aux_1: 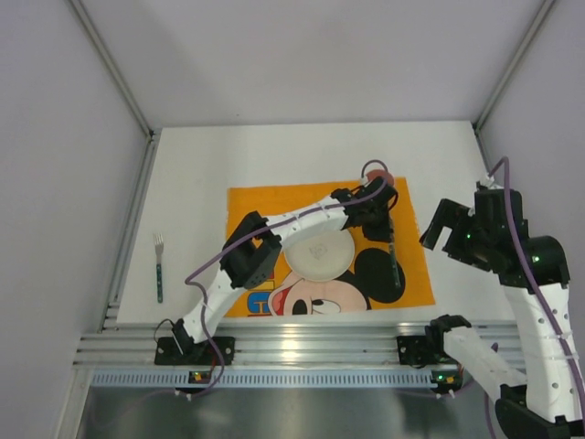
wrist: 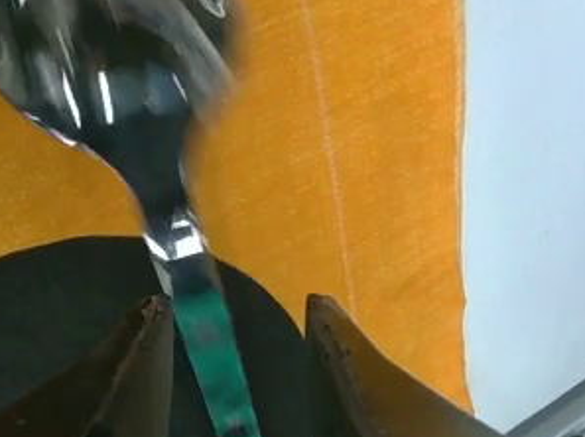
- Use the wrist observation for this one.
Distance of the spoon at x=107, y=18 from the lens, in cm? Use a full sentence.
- The estimated depth of the spoon at x=107, y=18 from the camera is 10.8cm.
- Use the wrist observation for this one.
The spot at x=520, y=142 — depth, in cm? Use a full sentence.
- The camera sees the spot at x=520, y=142 at a depth of 26.2cm.
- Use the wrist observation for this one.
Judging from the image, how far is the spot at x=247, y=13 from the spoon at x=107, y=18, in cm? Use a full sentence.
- The vector from the spot at x=247, y=13 to the spoon at x=107, y=18 has a length of 7.1cm.
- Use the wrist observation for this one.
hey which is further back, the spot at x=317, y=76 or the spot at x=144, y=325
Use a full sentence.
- In terms of distance to the camera, between the spot at x=317, y=76 and the spot at x=144, y=325 the larger belongs to the spot at x=317, y=76.
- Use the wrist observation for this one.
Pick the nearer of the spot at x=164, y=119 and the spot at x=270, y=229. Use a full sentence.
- Out of the spot at x=164, y=119 and the spot at x=270, y=229, closest to the camera is the spot at x=164, y=119.
